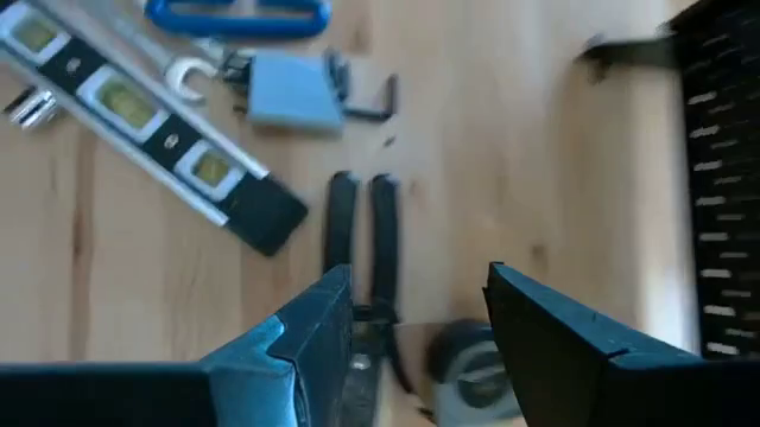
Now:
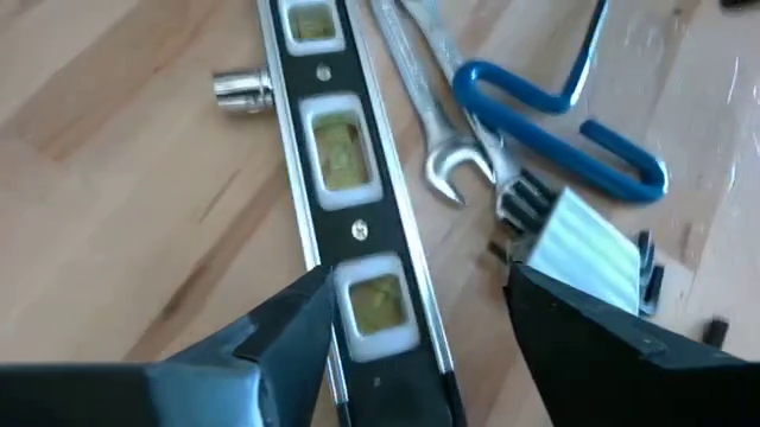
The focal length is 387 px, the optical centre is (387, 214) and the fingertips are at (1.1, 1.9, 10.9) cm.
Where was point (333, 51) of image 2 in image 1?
[64, 44]
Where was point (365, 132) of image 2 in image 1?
[130, 84]
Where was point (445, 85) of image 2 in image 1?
[148, 22]
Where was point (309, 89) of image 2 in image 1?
[76, 80]
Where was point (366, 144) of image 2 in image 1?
[136, 90]
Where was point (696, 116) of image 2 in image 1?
out of view
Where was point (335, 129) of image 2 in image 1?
[113, 93]
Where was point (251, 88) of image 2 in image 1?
[38, 102]
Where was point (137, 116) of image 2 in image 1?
out of view
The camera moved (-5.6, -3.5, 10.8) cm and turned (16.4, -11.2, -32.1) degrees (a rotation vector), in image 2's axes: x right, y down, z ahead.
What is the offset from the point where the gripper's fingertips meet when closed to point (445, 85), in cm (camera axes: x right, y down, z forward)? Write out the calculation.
In image 1: (148, 22)
Lens distortion: small
Without the rotation = (148, 22) rotated by (-16.4, 11.2, 32.1) degrees = (343, 90)
Parallax in x = 343 - 445 = -102 px
Pixels from centre = 343 - 387 = -44 px
Depth = (focal length * move right - pixels from centre * move ahead) / parallax = (387 * (-5.6) - (-44) * 10.8) / (-102) = (-2167.2 - (-475.2)) / (-102) = -1692 / (-102) = 16.6 cm
Right of the camera = (x - centre x) * depth / focal length = (445 - 387) * 16.6 / 387 = 2.5 cm
Down from the camera = (y - centre y) * depth / focal length = (85 - 214) * 16.6 / 387 = -5.5 cm
From the fingertips = (right, down, depth) - fingertips = (2.5, -5.5, 16.6) - (1.1, 1.9, 10.9) = (1.4, -7.4, 5.7) cm
Between the fingers? no
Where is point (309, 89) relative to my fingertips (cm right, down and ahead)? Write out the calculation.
In image 1: (76, 80)
Lens distortion: too large to triangulate
Depth by eye ≈ 14.6 cm
Right of the camera = (x - centre x) * depth / focal length = (309 - 387) * 14.6 / 387 = -2.9 cm
Down from the camera = (y - centre y) * depth / focal length = (89 - 214) * 14.6 / 387 = -4.7 cm
From the fingertips = (right, down, depth) - fingertips = (-2.9, -4.7, 14.6) - (1.1, 1.9, 10.9) = (-4.0, -6.6, 3.7) cm
Between the fingers? no
